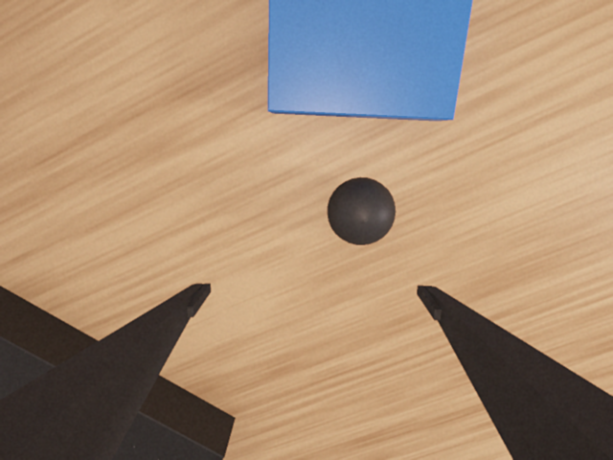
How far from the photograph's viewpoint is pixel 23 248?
9.01 inches

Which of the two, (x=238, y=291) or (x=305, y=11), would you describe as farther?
(x=238, y=291)

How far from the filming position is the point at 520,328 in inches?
9.35

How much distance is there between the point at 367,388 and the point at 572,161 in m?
0.207

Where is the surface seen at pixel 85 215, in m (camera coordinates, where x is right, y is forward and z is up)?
(-0.147, 0.221, 0.010)

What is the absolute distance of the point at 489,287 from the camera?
0.751ft

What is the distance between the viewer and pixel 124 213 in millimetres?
220

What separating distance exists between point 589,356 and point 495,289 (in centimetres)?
9.2

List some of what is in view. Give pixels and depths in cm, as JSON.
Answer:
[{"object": "box", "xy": [367, 57], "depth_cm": 16.7}, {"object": "ball", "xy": [361, 211], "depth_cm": 17.6}]

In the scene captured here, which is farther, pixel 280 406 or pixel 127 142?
pixel 280 406

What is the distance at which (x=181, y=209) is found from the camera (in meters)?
0.218

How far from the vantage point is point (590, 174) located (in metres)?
0.206

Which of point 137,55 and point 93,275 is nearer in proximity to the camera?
point 137,55

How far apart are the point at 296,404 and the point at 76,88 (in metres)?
0.264

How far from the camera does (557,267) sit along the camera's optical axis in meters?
0.224

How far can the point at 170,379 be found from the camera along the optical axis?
0.257 metres

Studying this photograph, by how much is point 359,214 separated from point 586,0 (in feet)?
0.555

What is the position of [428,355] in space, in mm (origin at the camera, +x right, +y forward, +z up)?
(90, 246, -92)
